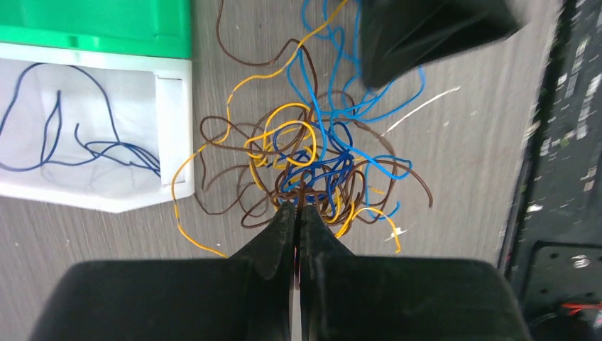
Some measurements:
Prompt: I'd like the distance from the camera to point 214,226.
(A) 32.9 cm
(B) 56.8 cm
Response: (A)

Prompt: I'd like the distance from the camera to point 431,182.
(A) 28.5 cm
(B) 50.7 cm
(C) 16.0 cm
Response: (A)

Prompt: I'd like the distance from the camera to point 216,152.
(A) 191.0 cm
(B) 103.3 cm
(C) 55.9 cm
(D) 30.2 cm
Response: (D)

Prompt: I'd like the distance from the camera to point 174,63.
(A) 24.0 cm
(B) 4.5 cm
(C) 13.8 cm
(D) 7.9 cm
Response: (A)

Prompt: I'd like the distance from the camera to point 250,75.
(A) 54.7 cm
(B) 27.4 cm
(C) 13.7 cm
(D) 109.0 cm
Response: (B)

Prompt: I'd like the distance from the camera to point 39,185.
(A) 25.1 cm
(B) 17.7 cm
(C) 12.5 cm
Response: (A)

